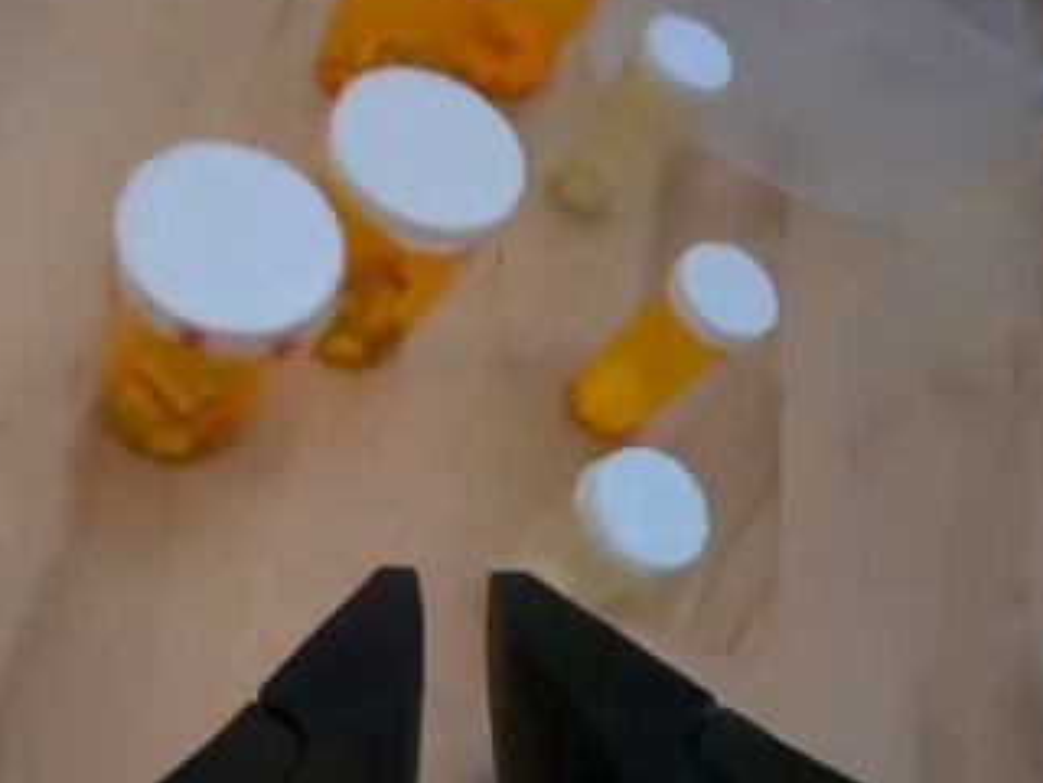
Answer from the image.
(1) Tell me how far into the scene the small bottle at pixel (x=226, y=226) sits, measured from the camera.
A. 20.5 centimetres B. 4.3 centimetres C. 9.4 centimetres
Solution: A
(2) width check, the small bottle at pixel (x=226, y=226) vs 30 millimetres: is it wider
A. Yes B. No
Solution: A
